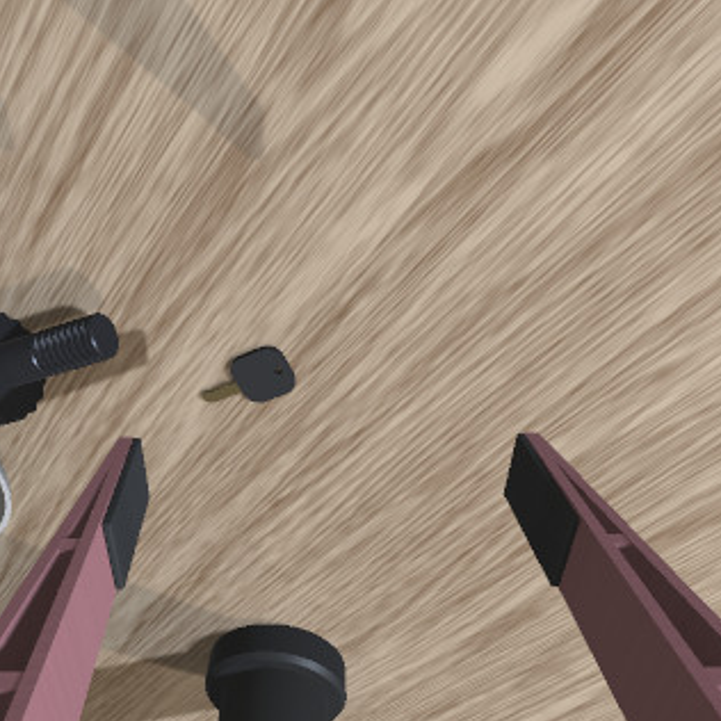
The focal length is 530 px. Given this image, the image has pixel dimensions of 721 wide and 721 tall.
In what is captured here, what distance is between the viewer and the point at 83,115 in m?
0.17

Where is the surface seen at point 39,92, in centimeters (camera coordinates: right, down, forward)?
(-11.8, -9.9, 16.9)

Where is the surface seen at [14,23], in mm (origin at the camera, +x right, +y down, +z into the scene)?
(-121, -118, 157)

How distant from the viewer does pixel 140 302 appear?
218 mm

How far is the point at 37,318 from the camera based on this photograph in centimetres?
21.9

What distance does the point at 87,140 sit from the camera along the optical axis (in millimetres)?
180

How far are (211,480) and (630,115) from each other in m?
0.24

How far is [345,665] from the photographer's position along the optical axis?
0.37 m

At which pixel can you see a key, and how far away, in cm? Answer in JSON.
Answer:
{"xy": [256, 377], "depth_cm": 23.9}

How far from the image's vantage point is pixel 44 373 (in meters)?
0.20

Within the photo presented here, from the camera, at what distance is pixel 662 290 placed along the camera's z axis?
0.762 feet

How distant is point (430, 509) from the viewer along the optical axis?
0.966 feet
